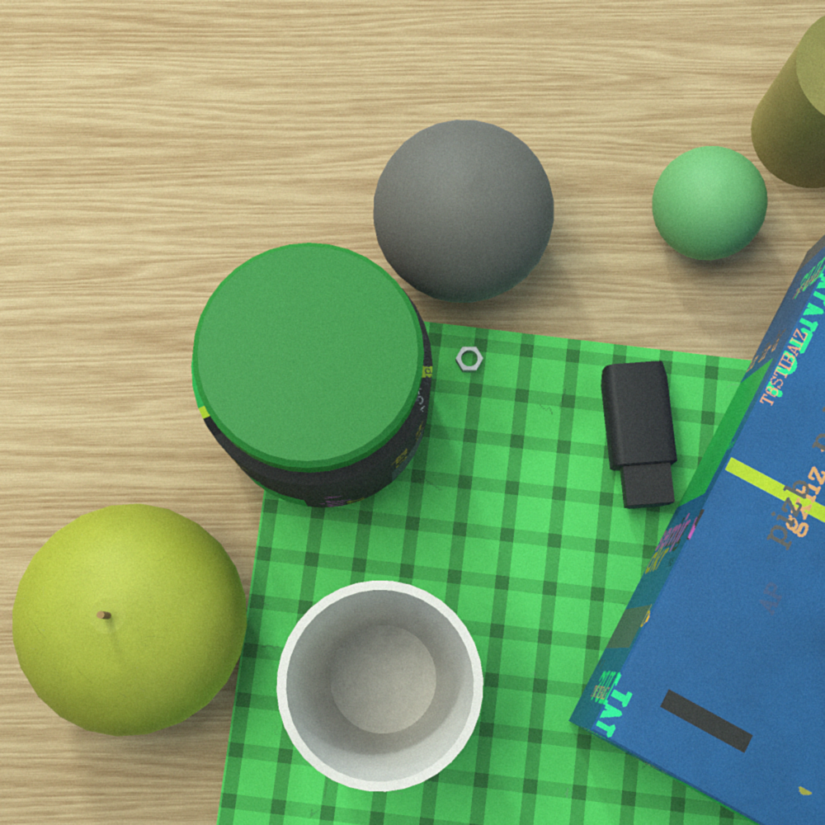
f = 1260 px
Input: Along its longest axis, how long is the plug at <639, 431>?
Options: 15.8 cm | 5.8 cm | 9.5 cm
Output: 5.8 cm
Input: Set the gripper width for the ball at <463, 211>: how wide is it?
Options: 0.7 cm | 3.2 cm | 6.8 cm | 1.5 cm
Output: 6.8 cm
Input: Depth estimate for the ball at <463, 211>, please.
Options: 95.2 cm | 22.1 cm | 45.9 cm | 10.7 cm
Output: 45.9 cm
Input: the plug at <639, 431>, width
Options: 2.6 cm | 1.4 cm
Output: 2.6 cm
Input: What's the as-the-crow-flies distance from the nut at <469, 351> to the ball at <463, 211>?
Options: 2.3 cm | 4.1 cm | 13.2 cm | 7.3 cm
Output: 7.3 cm
